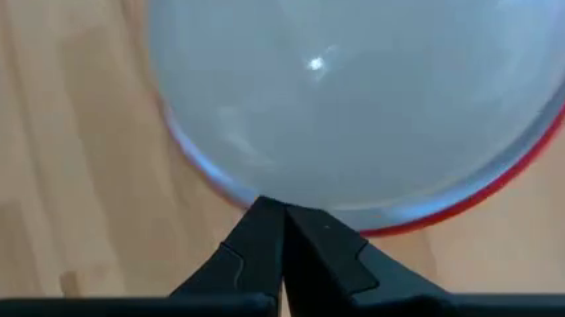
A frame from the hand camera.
Q: Need depth of the spot at [469, 227] from the camera. (Unit: centimeters) Round it.
A: 24 centimetres.
Q: Need depth of the spot at [98, 159] from the camera. (Unit: centimeters) Round it.
A: 28 centimetres.
Q: Need depth of the spot at [360, 284] from the camera. (Unit: centimeters) Round it.
A: 6 centimetres.
Q: Need depth of the spot at [449, 242] from the camera. (Unit: centimeters) Round it.
A: 24 centimetres.
Q: Need depth of the spot at [46, 167] from the camera. (Unit: centimeters) Round it.
A: 29 centimetres.
Q: Need depth of the spot at [15, 46] from the camera. (Unit: centimeters) Round it.
A: 30 centimetres.
Q: What's the camera depth reading for the spot at [99, 20], in centimeters? Round it.
A: 28 centimetres.
Q: Find the distance between the spot at [99, 20] and the spot at [449, 242]. (Unit: centimeters) Round it.
A: 26 centimetres.
